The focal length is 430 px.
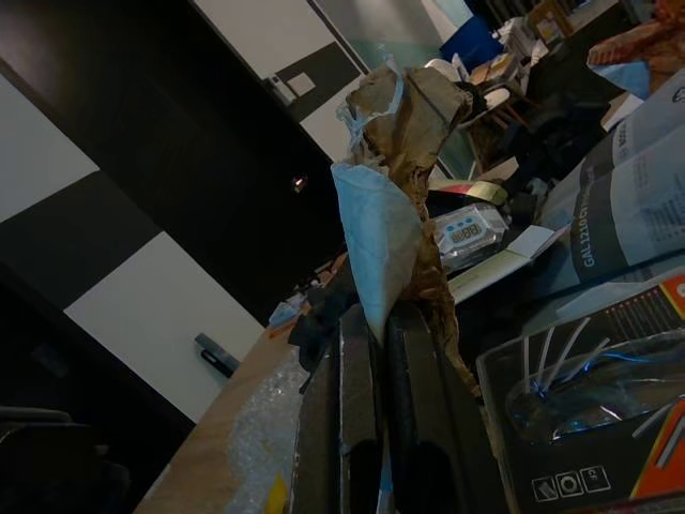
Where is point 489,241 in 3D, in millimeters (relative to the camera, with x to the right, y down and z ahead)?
(142, -9, 418)

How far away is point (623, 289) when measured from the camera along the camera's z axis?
251 mm

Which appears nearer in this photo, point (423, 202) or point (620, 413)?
point (423, 202)

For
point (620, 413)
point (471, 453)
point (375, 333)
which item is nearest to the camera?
point (471, 453)

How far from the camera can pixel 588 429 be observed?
220 millimetres

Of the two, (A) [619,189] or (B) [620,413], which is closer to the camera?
(B) [620,413]

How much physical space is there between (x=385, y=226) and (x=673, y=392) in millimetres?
194

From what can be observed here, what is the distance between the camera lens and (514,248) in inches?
13.41

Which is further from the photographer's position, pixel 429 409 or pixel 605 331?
pixel 605 331

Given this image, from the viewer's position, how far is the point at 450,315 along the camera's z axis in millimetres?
109

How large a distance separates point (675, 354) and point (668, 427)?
35mm

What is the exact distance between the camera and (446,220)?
0.462 m

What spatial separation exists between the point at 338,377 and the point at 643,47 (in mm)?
422

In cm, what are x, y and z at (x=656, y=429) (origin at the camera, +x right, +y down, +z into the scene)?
(14.3, 8.2, 19.7)

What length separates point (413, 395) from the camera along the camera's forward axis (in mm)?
69

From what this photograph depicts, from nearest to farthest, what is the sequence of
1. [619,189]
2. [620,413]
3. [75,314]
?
[620,413], [619,189], [75,314]

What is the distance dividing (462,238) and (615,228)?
0.510ft

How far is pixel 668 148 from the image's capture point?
28.1 cm

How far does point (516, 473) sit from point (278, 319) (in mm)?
659

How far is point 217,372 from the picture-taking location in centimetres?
116.4

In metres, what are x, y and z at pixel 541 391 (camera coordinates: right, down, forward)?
(0.116, 0.083, 0.252)

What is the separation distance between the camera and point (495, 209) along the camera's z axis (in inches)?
17.90
